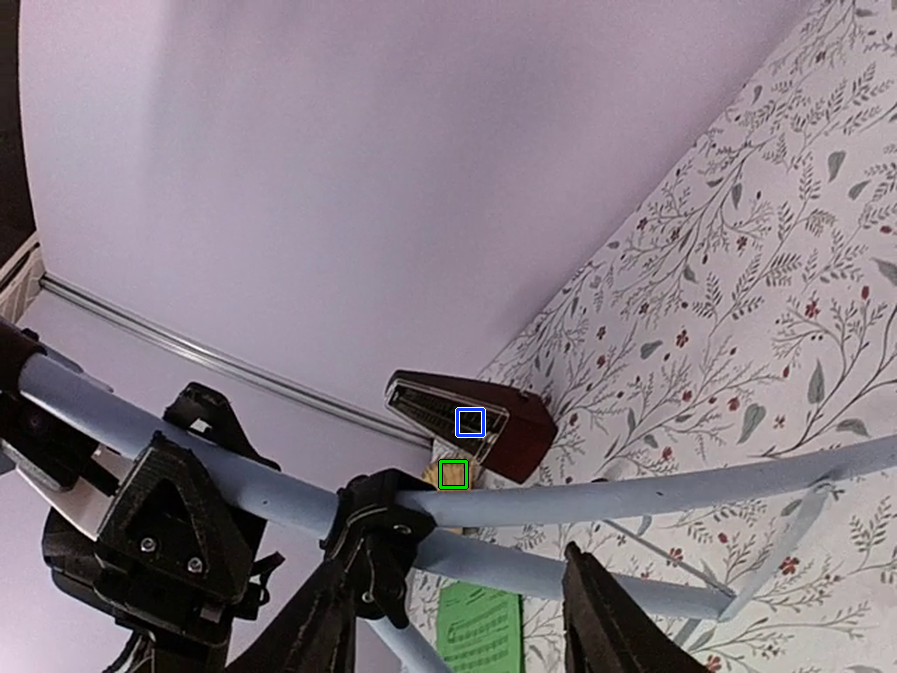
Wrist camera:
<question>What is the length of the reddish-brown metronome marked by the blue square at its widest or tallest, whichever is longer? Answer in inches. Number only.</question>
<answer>8.2</answer>
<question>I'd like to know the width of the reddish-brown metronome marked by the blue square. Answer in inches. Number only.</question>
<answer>3.6</answer>
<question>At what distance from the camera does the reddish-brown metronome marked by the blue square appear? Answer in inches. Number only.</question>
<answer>22.1</answer>
